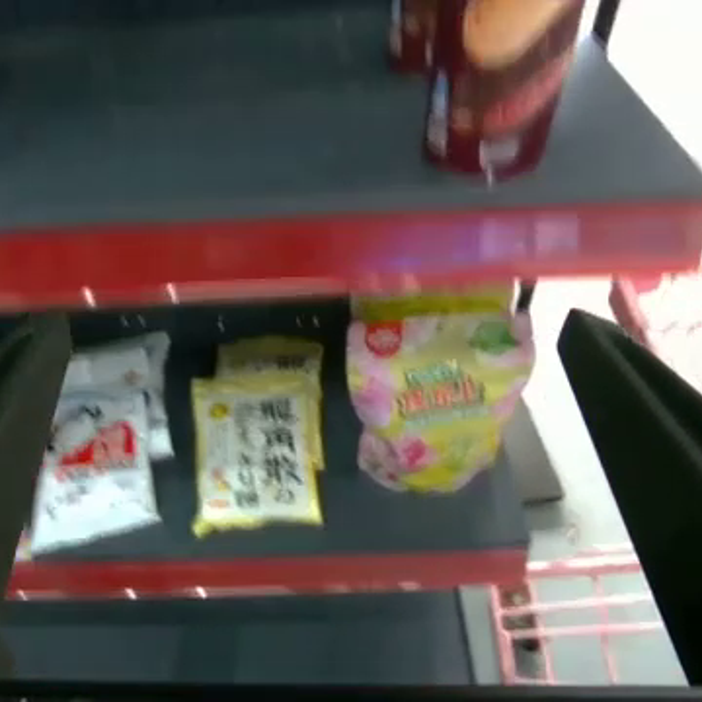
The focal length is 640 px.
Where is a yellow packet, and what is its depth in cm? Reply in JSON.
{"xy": [258, 428], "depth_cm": 71.9}
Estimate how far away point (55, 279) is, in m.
0.35
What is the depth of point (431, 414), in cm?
62.0
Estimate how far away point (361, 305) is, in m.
0.67
